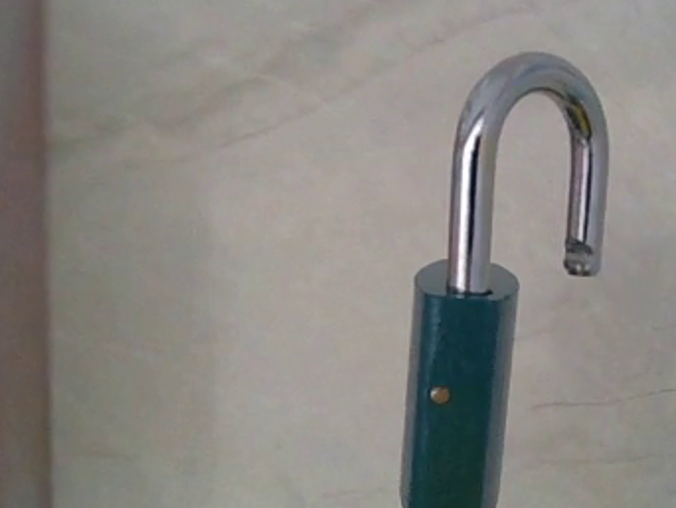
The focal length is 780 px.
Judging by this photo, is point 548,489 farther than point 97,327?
No

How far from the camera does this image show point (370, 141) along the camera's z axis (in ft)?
0.613

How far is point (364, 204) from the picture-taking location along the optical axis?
18.7 centimetres

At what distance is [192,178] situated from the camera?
0.204 metres

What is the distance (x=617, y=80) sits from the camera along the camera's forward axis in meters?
0.167

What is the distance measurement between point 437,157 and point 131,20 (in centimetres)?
9.3

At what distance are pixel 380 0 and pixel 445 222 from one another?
5.6cm

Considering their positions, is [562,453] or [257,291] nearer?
[562,453]

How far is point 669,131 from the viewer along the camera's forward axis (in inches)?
6.39

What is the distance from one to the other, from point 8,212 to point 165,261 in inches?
1.60

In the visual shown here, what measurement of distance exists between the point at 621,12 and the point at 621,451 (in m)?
0.097

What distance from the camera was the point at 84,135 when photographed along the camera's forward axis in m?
0.216

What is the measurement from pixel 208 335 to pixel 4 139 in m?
0.072

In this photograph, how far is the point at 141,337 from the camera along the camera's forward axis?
20.7 centimetres

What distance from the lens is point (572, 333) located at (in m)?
0.168

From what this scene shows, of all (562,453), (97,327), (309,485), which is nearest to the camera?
(562,453)

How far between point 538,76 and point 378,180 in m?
0.107

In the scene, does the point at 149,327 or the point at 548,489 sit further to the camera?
the point at 149,327

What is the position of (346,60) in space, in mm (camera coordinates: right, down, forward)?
(3, -47, 190)

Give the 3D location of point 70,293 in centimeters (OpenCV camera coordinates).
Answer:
(-7.1, 1.1, 21.5)

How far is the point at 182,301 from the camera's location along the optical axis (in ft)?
0.666

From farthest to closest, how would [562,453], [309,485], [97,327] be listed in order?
[97,327] → [309,485] → [562,453]

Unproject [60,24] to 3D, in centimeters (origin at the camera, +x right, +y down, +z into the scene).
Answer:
(-7.5, -6.3, 22.1)
